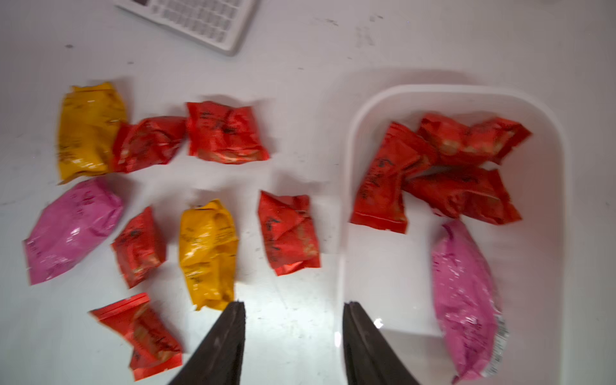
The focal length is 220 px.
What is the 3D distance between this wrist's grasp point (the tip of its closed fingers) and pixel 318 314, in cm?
15.7

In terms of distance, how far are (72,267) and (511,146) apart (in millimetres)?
452

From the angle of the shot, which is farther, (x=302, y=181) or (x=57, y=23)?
(x=57, y=23)

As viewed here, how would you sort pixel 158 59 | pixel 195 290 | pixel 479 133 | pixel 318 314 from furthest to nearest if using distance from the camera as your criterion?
1. pixel 158 59
2. pixel 318 314
3. pixel 195 290
4. pixel 479 133

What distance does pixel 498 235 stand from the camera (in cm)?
22.2

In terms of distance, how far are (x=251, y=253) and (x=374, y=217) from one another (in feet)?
0.452

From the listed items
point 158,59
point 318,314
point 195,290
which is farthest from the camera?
point 158,59

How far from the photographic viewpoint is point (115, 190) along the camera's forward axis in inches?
10.14

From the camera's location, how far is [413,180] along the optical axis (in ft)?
0.704

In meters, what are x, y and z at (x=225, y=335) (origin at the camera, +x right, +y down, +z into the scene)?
(-0.025, 0.045, 0.073)

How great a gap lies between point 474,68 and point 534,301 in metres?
0.235

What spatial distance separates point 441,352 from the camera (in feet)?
0.722

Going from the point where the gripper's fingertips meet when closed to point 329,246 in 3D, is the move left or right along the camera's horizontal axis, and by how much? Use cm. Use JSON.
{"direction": "right", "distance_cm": 3.2}

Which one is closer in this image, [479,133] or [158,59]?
[479,133]

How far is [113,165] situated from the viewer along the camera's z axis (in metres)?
0.226

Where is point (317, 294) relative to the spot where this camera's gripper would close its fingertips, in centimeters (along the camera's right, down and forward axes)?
(1.9, 5.3, 13.9)

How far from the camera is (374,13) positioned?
250 mm

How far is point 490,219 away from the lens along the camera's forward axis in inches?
7.87

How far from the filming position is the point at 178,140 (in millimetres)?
235

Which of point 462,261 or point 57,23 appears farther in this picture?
point 57,23

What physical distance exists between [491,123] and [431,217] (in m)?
0.095

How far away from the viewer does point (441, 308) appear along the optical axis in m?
0.207

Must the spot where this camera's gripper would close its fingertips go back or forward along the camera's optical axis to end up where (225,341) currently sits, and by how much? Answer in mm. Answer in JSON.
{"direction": "back", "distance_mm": 24}

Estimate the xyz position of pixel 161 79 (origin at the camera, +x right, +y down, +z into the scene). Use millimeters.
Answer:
(-169, -129, 263)

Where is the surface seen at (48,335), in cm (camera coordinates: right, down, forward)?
(-29.6, 15.7, 25.4)

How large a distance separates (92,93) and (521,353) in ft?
1.651
